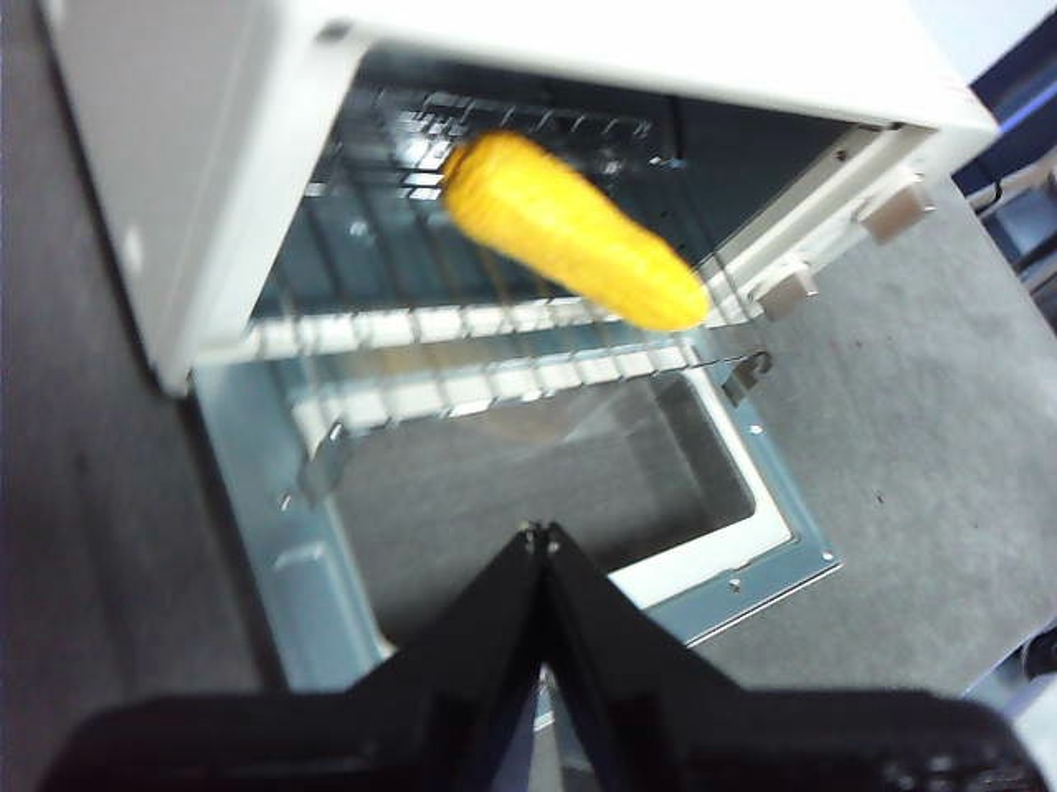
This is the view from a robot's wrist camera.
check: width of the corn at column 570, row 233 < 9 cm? Yes
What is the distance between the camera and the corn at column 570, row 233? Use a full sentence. The distance between the lens and the corn at column 570, row 233 is 298 mm.
